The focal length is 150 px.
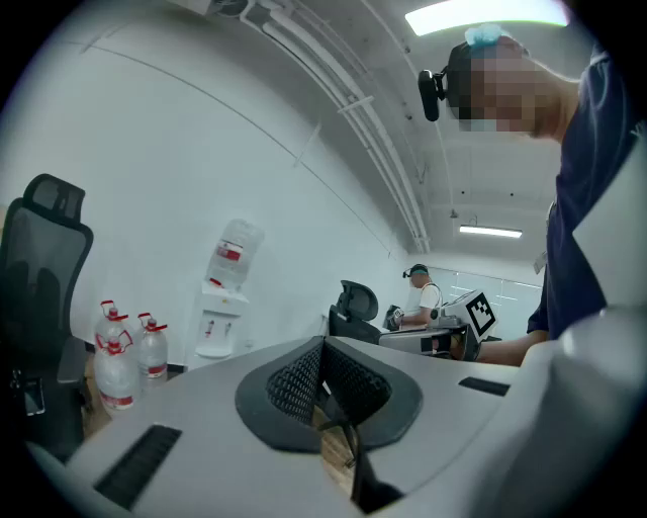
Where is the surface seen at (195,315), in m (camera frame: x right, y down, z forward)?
(-0.779, 0.339, 0.744)

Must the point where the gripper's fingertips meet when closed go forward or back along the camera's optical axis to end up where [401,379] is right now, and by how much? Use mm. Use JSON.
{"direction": "back", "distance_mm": 57}

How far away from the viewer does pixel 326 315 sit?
182.9 cm

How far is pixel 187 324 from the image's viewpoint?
2.775 ft

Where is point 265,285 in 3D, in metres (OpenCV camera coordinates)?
(-0.502, 0.227, 1.272)

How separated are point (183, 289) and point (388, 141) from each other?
94.80 inches

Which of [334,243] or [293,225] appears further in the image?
[334,243]

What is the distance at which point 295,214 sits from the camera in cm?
139.4

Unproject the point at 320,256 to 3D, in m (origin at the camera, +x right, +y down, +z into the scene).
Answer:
(-0.022, -0.037, 1.672)

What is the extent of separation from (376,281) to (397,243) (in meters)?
1.137

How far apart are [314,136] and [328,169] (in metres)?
0.397

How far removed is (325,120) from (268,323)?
2.323m

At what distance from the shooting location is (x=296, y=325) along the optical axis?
1.562 metres

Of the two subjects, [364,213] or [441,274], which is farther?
[441,274]

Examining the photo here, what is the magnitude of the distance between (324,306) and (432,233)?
3.632 metres

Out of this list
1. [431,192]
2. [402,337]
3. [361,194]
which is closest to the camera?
[402,337]

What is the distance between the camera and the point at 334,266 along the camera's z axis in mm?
1840

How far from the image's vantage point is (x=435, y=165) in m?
2.021

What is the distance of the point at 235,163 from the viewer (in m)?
0.954

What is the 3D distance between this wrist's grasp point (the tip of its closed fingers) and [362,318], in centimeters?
70.5

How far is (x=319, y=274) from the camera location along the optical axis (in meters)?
1.699

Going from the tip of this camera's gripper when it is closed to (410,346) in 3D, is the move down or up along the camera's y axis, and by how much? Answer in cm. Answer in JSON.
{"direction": "down", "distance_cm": 6.6}

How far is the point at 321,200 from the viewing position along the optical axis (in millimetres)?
1591

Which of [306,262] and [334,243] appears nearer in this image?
[306,262]

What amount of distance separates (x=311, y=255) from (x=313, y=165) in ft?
3.143

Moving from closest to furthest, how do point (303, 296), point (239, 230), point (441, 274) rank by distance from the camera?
point (239, 230) < point (303, 296) < point (441, 274)

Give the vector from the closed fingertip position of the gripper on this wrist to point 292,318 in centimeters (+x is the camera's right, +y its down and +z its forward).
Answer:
(-32.4, 55.6, 140.6)
